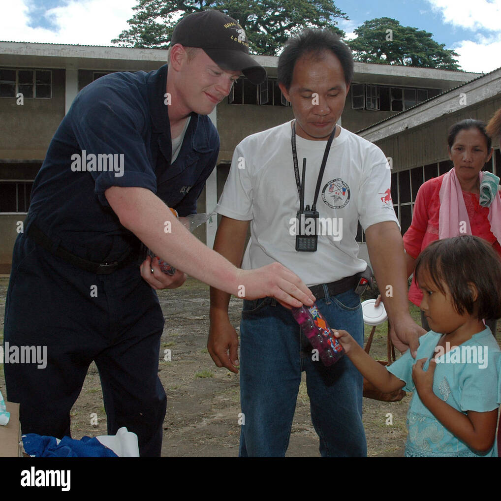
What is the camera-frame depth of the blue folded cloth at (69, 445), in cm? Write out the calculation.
Opposite edges: (23, 449), (110, 449)
True span across the line of sight ≈ 25.2 cm
Span in pixels = 110 - 23 = 87 px
Focal length ≈ 560 px
Depth = focal length × true span / span in pixels = 560 × 25.2 / 87 = 162.2 cm
